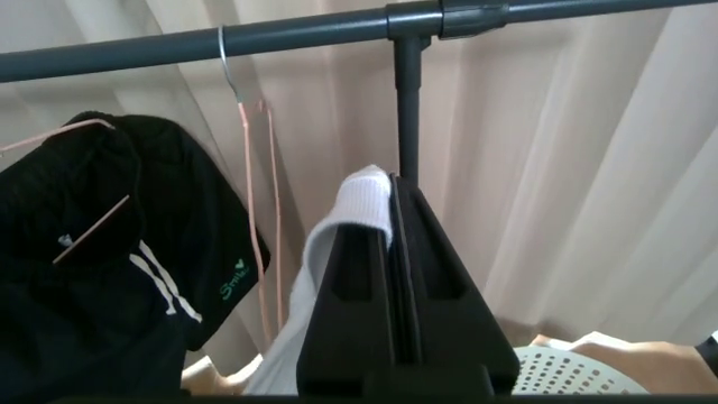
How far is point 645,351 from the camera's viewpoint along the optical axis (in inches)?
50.17

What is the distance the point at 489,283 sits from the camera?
95.8 centimetres

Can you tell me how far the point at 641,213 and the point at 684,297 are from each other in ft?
1.565

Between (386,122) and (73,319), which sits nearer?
(73,319)

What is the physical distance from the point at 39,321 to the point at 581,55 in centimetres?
81.0

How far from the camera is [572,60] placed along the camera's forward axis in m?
0.576

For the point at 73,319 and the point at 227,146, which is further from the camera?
the point at 227,146

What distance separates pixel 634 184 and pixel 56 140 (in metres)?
0.975

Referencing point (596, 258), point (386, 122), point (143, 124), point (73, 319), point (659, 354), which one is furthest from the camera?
point (659, 354)

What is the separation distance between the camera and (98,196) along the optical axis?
1.588 feet

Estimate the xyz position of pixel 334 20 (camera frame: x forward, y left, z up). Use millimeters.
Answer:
(272, 17, 135)

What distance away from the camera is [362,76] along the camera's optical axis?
1.923ft

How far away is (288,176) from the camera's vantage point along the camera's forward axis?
674 mm

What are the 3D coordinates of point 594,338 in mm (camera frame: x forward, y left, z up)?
(1283, -829, -475)

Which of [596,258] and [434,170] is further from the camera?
[596,258]

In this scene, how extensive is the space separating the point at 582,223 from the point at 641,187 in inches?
5.09

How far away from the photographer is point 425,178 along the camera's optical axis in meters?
0.765

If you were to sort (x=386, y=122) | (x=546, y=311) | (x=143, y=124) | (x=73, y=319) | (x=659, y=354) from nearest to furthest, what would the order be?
1. (x=73, y=319)
2. (x=143, y=124)
3. (x=386, y=122)
4. (x=546, y=311)
5. (x=659, y=354)

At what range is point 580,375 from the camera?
3.272 feet

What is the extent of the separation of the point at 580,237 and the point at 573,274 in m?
0.166

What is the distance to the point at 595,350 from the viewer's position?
1.284m

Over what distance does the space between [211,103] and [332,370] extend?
65.4 centimetres

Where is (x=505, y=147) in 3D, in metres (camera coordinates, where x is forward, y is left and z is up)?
(0.683, -0.275, 0.103)
